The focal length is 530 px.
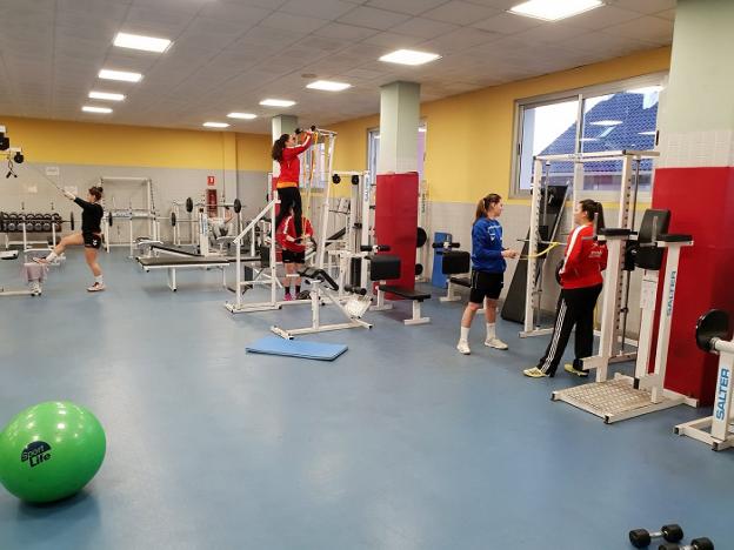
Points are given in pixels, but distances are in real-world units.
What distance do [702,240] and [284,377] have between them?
123 inches

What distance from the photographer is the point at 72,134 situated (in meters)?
12.4

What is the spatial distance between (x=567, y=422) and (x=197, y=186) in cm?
1234

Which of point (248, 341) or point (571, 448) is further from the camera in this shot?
point (248, 341)

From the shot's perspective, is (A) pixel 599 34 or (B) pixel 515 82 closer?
(A) pixel 599 34

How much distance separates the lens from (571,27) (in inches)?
185

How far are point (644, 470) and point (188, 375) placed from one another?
3.10m

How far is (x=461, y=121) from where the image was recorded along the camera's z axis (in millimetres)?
7871

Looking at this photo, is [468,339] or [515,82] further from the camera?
[515,82]

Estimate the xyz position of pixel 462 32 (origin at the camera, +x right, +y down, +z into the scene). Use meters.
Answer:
(0.88, -2.24, 4.93)

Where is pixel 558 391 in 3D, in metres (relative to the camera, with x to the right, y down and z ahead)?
(1.37, 0.84, 3.83)

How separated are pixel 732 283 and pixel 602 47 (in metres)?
2.85

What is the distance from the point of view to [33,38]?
17.8 ft

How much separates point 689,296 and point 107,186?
12.8m

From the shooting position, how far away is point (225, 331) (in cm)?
535

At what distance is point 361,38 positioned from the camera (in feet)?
17.1

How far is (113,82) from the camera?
7.71 metres

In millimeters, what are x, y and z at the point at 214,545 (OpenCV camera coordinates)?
(-606, 1079, 2125)

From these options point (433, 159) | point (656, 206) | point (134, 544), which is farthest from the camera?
point (433, 159)

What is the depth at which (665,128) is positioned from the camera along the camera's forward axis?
3816 millimetres

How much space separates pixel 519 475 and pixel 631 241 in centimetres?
199

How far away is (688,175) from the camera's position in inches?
144

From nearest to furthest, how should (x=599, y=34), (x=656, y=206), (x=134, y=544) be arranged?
(x=134, y=544)
(x=656, y=206)
(x=599, y=34)
